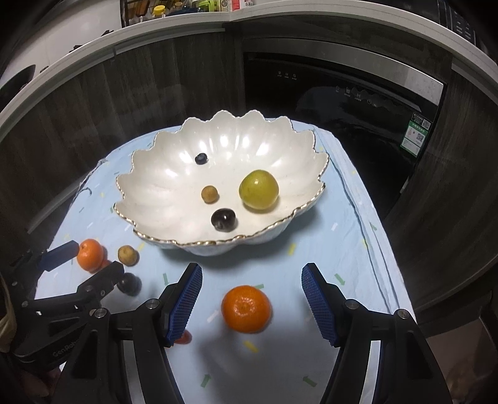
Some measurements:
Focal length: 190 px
Q: Judging by true size rather than image size, which is smaller: the mandarin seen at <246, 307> or the blueberry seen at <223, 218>?
A: blueberry
Q: Is the green-yellow fruit seen at <258, 190> narrow enough for the fingers, given they open to 3.1 cm? Reply YES or NO.
A: NO
Q: Against the green-yellow fruit seen at <258, 190>, is the small tan fruit seen at <127, 254> down or up in the picture?
A: down
Q: What is the depth of the blueberry relative to the mandarin, as seen from the camera: closer or farther?
A: farther
Q: On the image's horizontal axis, does the small tan fruit seen at <127, 254> fall left or right of the green-yellow fruit seen at <258, 190>?
A: left
Q: Someone wants to drag the white scalloped bowl seen at <165, 206> to the mandarin. Do they drag it right or left in the picture?
A: right
Q: With the small tan fruit seen at <127, 254> as reference, answer right or left: where is the blueberry in the image?
A: right
Q: Which is true of the white scalloped bowl seen at <165, 206> compared with the mandarin: it is farther from the camera, or it is closer to the camera?
A: farther
